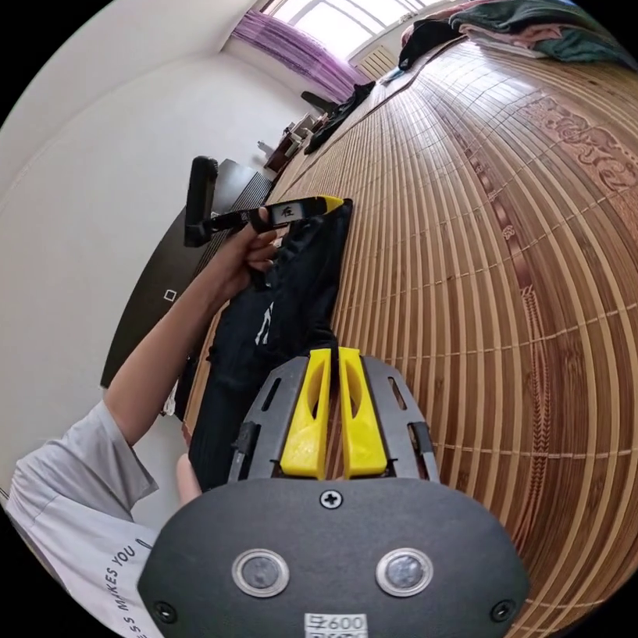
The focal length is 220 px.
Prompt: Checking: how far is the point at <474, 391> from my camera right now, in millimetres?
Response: 114 mm

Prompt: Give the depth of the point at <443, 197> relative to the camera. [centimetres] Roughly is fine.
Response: 20 cm

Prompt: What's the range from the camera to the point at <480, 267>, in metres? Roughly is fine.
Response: 0.14 m

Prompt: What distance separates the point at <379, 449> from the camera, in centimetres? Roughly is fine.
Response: 6 cm

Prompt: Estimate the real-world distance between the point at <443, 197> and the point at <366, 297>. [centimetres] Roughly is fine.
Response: 14 cm

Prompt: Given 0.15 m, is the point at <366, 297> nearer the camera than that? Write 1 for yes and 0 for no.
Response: 0

